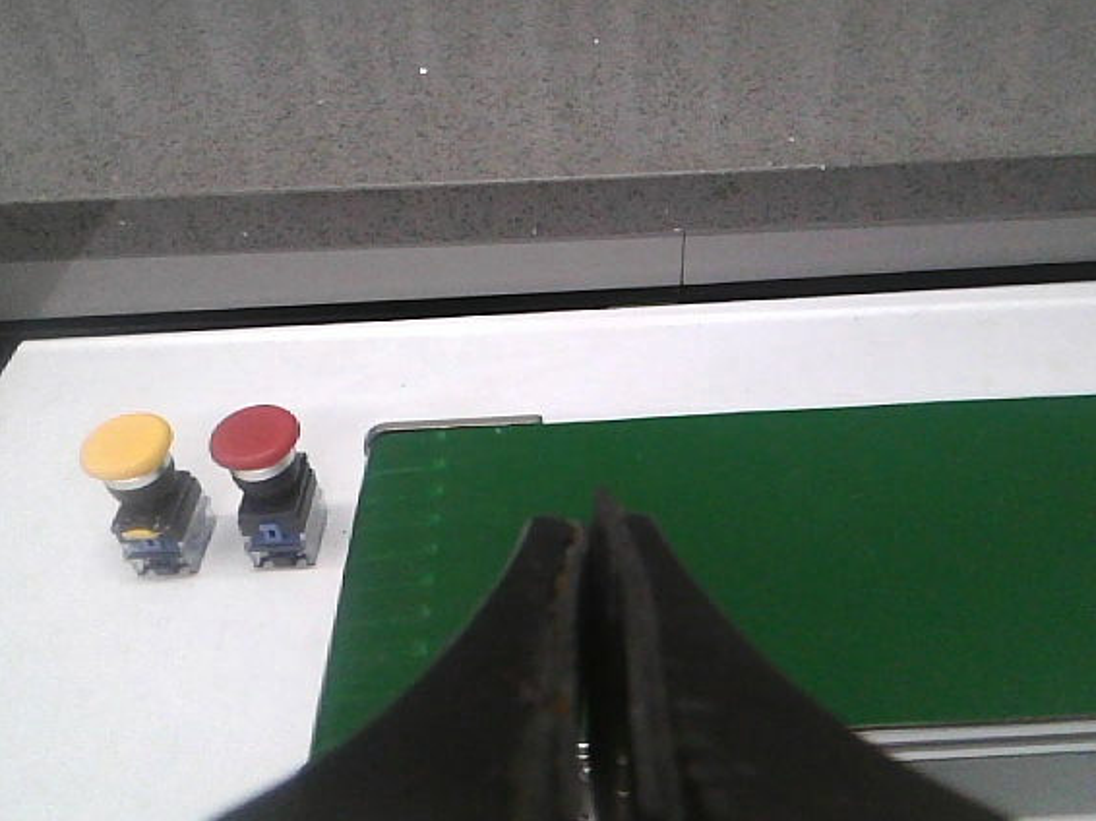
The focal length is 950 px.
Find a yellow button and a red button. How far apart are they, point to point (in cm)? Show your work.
Yellow button: at (130, 446), depth ≈ 41.5 cm
Red button: at (256, 436), depth ≈ 41.8 cm
Difference across the image ≈ 5.3 cm
Depth difference = 41.8 − 41.5 = 0.3 cm
Straight-line distance = √(difference across the image² + depth difference²) = √(5.3² + 0.3²) = 5.3 cm
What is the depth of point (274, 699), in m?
0.40
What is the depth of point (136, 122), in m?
0.60
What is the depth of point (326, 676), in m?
0.34
